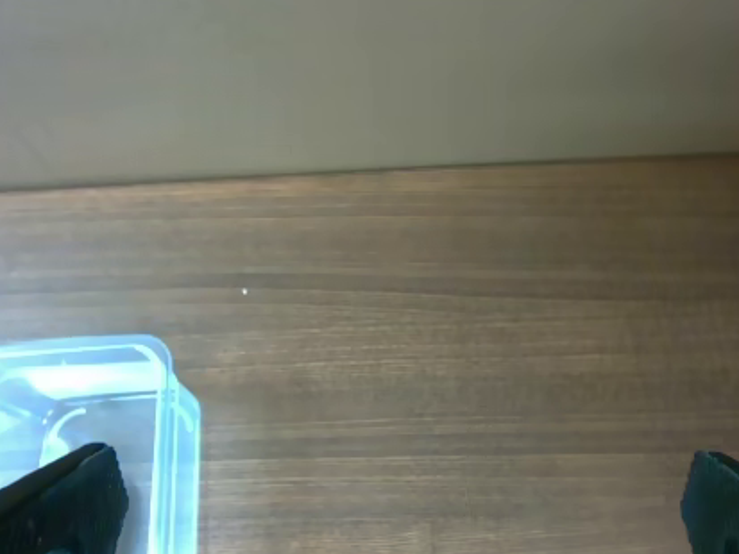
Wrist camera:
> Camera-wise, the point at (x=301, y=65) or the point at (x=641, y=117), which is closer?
point at (x=301, y=65)
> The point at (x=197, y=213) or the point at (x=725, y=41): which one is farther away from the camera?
point at (x=197, y=213)
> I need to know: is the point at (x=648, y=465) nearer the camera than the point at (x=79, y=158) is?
Yep.
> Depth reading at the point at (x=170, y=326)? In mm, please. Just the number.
456
